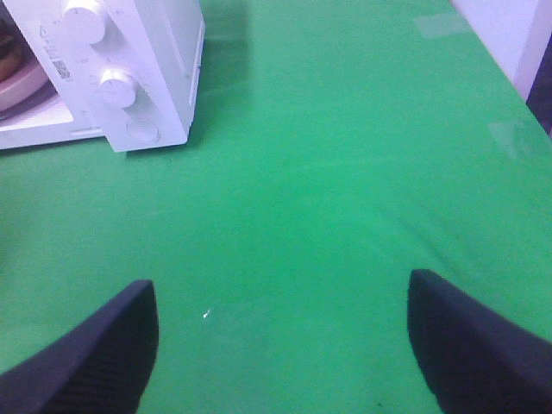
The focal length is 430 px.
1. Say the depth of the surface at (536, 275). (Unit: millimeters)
375 mm
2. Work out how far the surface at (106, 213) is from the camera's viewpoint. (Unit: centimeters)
48.2 cm
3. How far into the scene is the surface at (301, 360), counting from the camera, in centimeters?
34.9 cm
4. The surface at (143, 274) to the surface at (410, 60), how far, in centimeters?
45.5 cm
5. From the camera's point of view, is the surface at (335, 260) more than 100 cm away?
no
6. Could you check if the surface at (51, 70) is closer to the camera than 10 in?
no
